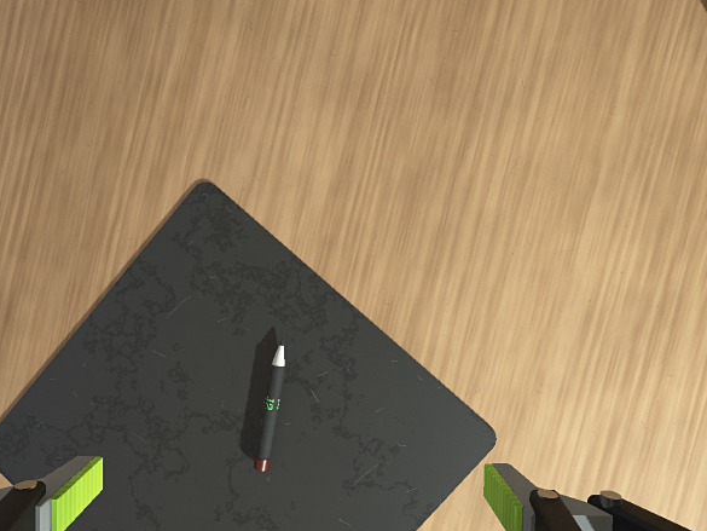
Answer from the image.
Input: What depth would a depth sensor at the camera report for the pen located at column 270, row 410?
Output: The depth is 36.7cm.
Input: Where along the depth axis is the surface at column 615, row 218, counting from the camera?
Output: It's about 36.5cm away.
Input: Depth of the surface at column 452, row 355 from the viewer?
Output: The camera is 37.2cm from the surface at column 452, row 355.
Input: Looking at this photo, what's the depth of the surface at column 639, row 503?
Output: Looks like 36.9cm.
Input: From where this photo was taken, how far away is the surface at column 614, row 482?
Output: Close to 37.0cm.
